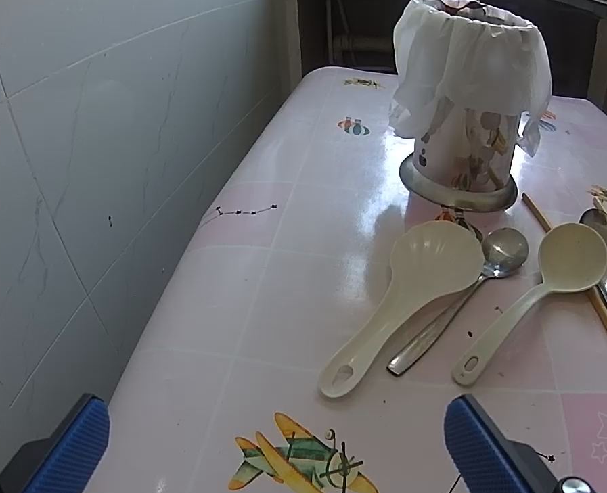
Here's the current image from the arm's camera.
What depth would a depth sensor at the camera report for the counter near (204,360) in cm? -> 22.8 cm
I want to know how far the spot at (252,166) is from the spot at (128,467). Use cm. -> 31.6 cm
Of the spot at (230,372) and the white plastic bag near (468,62), which has the smaller depth? -> The spot at (230,372)
the camera and the spot at (335,416) more than 50 cm apart? -> Nope
How far away does the spot at (308,436) sit from the point where this was shot in cm? -> 19.1 cm
